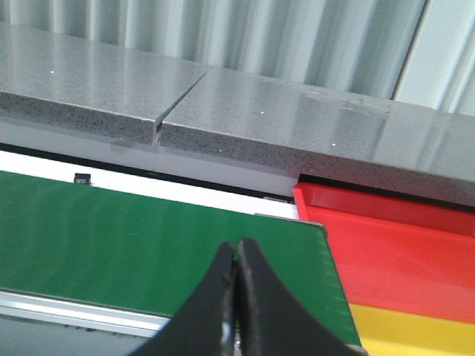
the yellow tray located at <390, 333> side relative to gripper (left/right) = right
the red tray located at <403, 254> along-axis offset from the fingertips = 0.325 metres
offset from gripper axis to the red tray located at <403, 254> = 0.219 metres to the right, then 0.207 metres down
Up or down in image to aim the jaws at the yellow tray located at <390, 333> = down
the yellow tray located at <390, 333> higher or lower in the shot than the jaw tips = lower
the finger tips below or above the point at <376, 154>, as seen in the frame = below
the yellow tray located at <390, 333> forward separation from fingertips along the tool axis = 0.172 metres
